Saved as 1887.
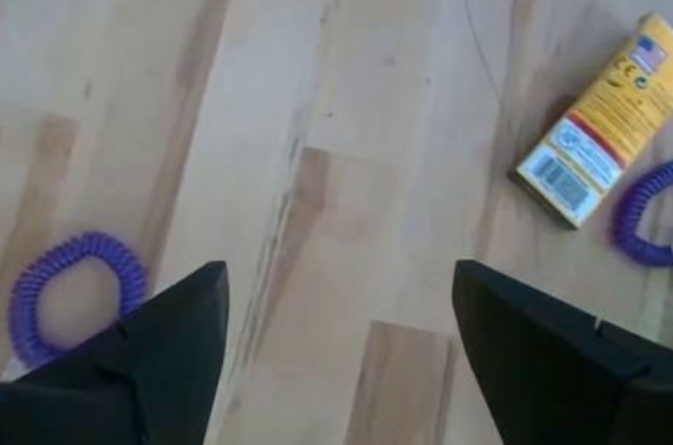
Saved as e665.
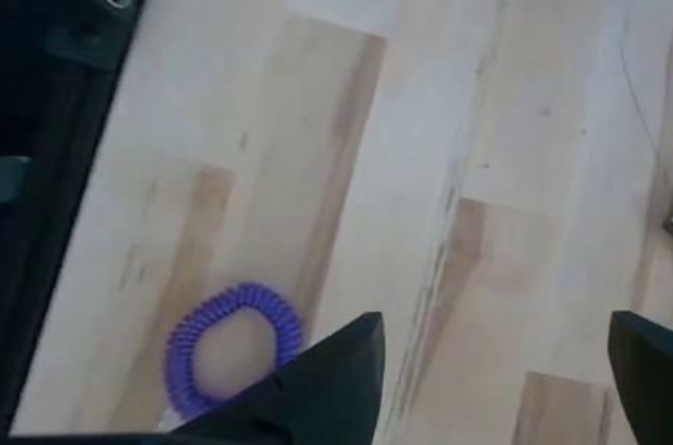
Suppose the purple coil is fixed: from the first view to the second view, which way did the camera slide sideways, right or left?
left

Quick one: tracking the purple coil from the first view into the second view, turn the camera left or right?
right

